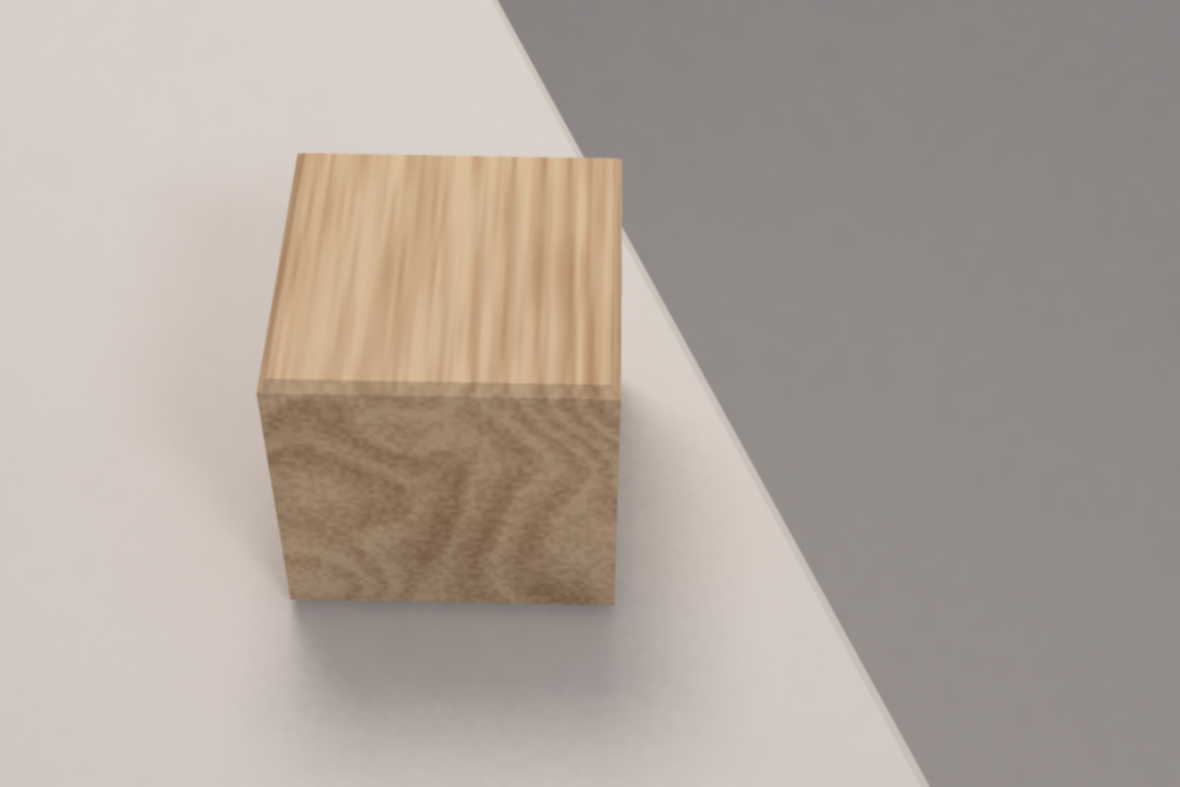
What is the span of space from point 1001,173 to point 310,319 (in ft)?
5.158

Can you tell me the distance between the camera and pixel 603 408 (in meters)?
0.270

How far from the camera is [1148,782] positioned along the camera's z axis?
53.73 inches

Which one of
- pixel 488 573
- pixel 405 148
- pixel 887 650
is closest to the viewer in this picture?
pixel 488 573

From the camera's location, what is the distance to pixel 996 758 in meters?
1.376

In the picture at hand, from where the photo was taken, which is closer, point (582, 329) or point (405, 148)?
point (582, 329)

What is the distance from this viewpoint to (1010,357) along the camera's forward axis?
64.29 inches

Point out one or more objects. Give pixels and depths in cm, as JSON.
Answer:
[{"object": "block", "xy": [447, 379], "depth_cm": 26.9}]

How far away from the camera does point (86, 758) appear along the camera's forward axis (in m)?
0.285

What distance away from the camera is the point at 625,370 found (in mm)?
337

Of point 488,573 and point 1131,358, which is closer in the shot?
point 488,573

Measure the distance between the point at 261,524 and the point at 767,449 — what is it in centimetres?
126.4

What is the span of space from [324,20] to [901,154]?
56.91 inches

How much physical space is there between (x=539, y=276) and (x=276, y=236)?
91mm

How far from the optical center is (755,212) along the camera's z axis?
5.732 ft

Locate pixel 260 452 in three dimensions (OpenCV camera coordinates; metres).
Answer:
(-0.053, 0.009, 0.324)

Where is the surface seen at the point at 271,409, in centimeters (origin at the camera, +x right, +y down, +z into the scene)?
(-4.3, 0.2, 27.1)

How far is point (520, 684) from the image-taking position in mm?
295
